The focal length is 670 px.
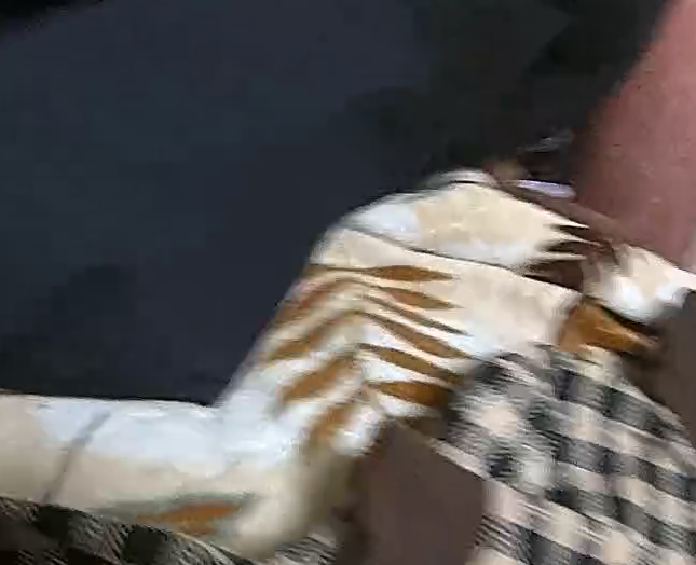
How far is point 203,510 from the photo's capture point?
0.207m

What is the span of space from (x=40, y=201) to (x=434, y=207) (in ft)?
0.636

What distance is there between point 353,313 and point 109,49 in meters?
0.152

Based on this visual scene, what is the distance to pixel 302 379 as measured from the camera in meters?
0.262

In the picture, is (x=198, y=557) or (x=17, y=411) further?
(x=17, y=411)

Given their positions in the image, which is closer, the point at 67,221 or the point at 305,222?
the point at 67,221

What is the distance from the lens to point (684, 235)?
0.396 meters

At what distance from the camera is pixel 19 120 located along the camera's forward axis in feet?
0.694

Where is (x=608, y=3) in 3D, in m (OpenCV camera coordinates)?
(0.175, -0.194, 0.397)

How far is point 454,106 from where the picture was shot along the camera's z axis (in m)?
0.355

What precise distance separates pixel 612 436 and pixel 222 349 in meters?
0.167

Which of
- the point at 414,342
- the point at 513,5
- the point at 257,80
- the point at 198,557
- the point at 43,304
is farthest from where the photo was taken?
the point at 513,5

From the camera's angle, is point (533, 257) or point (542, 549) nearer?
point (542, 549)

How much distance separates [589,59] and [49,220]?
0.337m

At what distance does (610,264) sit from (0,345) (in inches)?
11.88

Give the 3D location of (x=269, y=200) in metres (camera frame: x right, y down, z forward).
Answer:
(-0.031, -0.033, 0.263)

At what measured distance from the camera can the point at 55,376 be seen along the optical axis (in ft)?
0.722

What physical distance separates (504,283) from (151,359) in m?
0.181

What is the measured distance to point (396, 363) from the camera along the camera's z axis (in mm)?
279

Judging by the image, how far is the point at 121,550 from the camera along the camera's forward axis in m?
0.180

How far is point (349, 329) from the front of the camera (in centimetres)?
28.7

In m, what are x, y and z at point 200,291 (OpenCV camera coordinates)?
(-0.055, 0.003, 0.246)

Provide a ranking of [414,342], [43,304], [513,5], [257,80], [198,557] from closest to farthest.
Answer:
1. [198,557]
2. [43,304]
3. [257,80]
4. [414,342]
5. [513,5]
